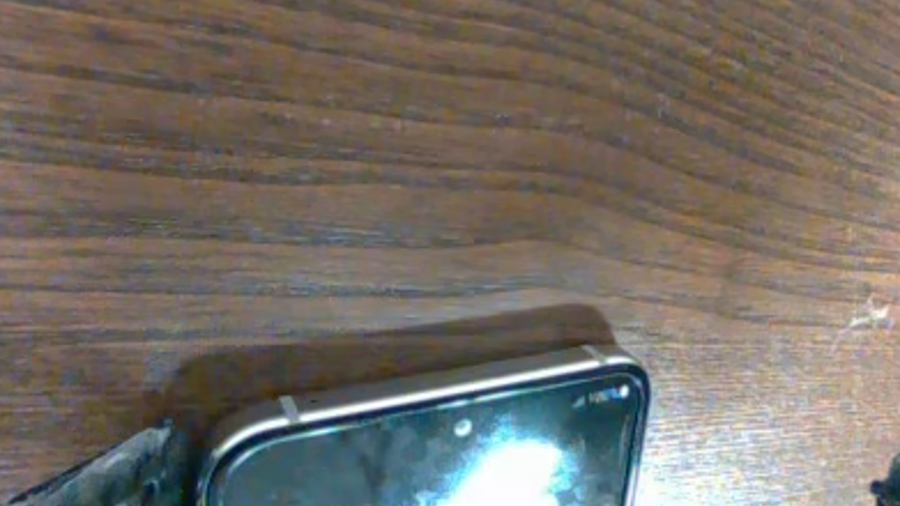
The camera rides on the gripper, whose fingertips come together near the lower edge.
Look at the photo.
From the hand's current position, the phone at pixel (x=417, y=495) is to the left.
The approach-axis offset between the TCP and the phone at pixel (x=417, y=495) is 10 millimetres.
